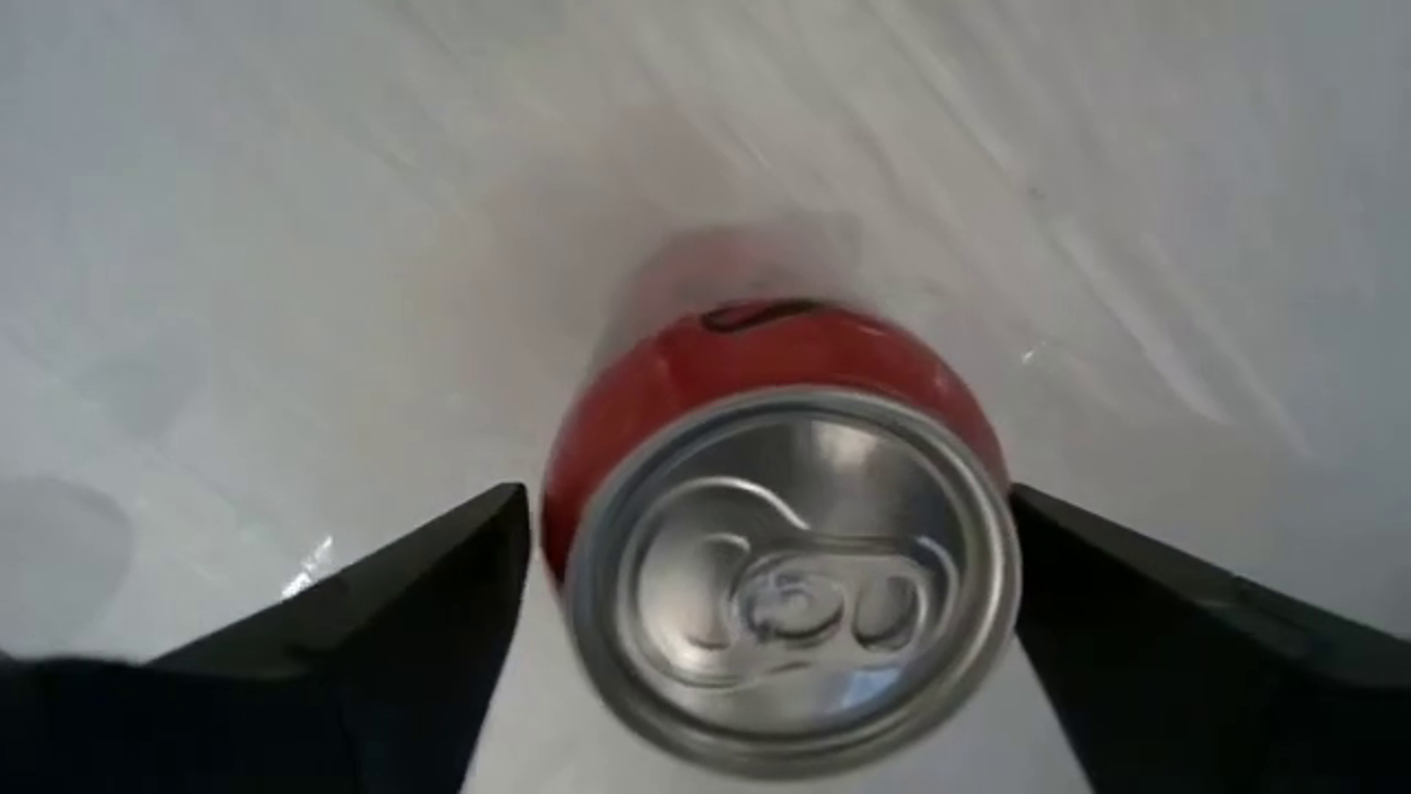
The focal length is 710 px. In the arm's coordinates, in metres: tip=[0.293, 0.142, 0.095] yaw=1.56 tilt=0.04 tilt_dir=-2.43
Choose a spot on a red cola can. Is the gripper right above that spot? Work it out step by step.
Red cola can: at (783, 561)
Where the gripper would land: (773, 518)
Gap right in the image ≈ 0.000 m
Gap up in the image ≈ 0.004 m
Image right, in the arm's axes = (cos(yaw), sin(yaw)) = (cos(1.56), sin(1.56)) = (0.011, 1.000)
Image up, in the arm's axes = (-sin(yaw), cos(yaw)) = (-1.000, 0.011)
Move = gap right × image right + gap up × image up = 0.000 × (0.011, 1.000) + 0.004 × (-1.000, 0.011) = (-0.004, 0.000) m
New position = tip + move = (0.293, 0.142) + (-0.004, 0.000) = (0.289, 0.142) m
Length of the move = √((-0.004)² + 0.000²) = 0.004 m
Lined up (within 0.02 m)? 0.004 < 0.02, so yes
